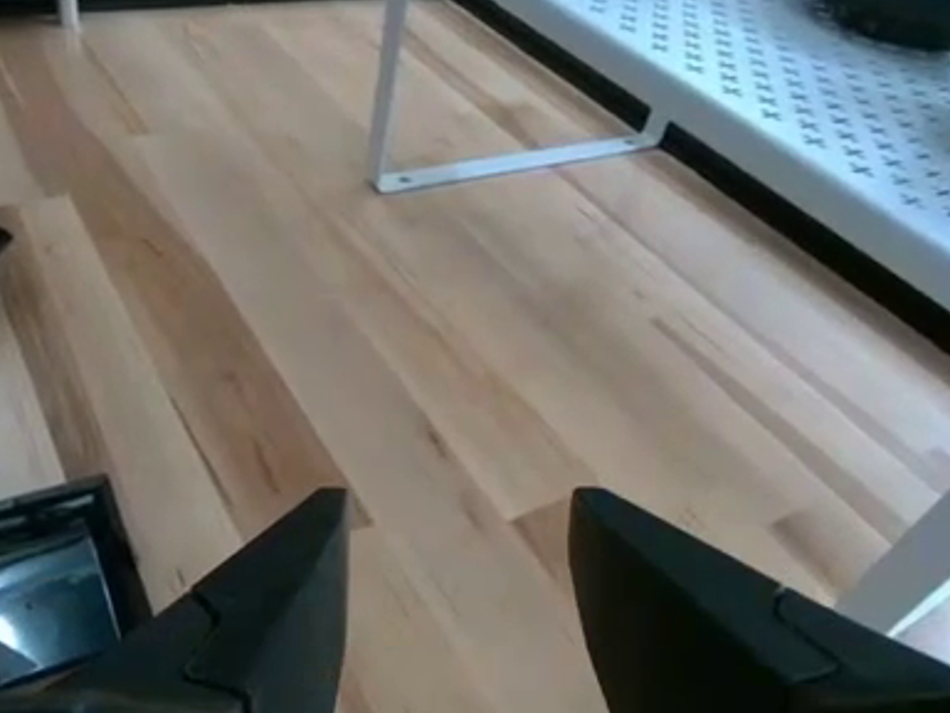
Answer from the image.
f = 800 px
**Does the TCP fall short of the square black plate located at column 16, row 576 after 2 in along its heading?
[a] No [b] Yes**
b

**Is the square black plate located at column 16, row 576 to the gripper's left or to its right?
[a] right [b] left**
b

